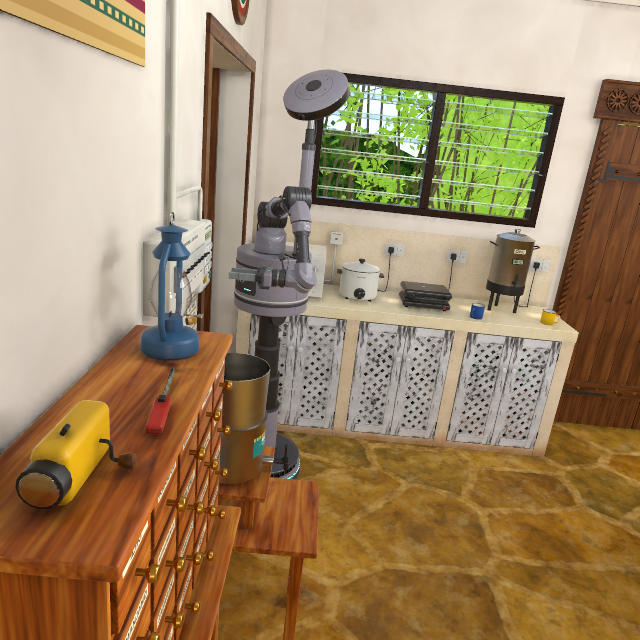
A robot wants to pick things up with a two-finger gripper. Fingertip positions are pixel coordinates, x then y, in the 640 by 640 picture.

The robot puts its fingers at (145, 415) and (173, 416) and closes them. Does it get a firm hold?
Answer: Yes

